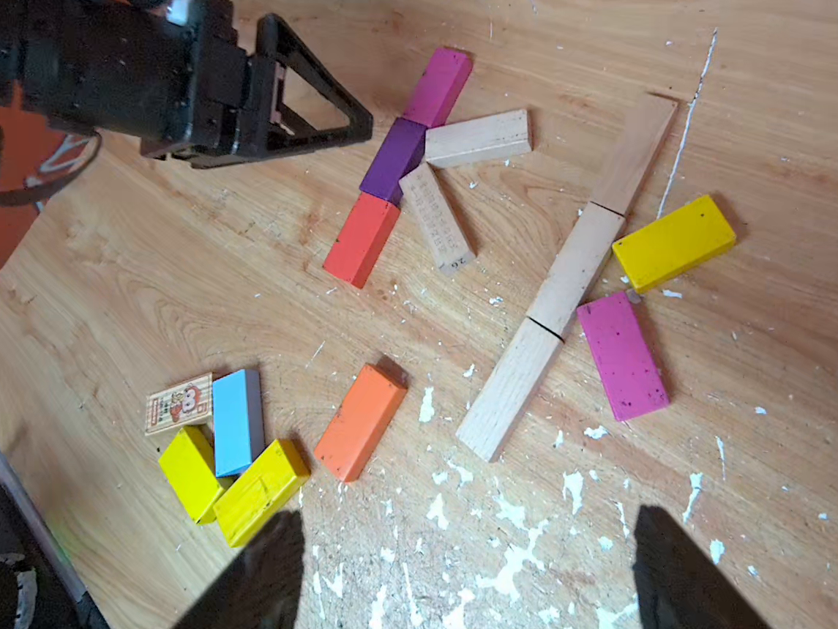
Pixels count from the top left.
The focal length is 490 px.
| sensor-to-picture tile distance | 14 inches |
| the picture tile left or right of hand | left |
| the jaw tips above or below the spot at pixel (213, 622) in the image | above |
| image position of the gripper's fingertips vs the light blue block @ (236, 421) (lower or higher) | lower |
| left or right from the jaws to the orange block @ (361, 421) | left |
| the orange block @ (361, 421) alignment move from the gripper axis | left by 3 inches, then down by 5 inches |
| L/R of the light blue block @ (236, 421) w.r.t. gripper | left |
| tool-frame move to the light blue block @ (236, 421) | left by 6 inches, then down by 6 inches, then forward by 7 inches |
